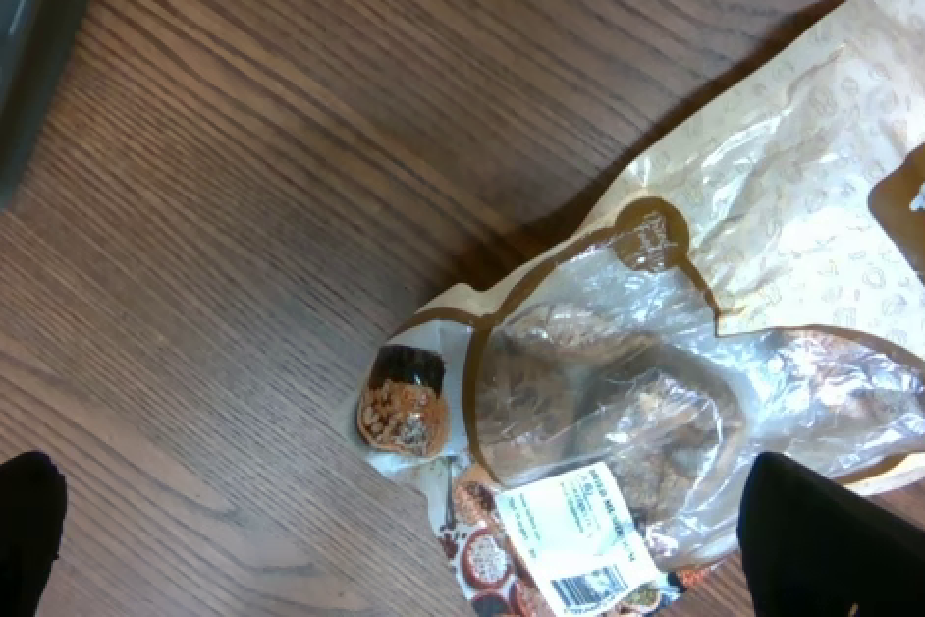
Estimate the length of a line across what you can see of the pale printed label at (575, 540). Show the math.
True size ~ 3.8 cm
Edges: (527, 565), (629, 514)
Apparent size = sqrt((629 - 527)**2 + (565 - 514)**2) = 114 px
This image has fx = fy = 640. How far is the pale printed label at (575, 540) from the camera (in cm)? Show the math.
Distance from the camera = focal length * true size / apparent size = 640 * 3.8 / 114 = 21.3 cm
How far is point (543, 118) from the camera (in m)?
0.209
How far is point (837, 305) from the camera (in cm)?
17.7
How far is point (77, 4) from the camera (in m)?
0.225
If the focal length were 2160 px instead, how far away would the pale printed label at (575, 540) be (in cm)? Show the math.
Distance from the camera = focal length * true size / apparent size = 2160 * 3.8 / 114 = 72.0 cm
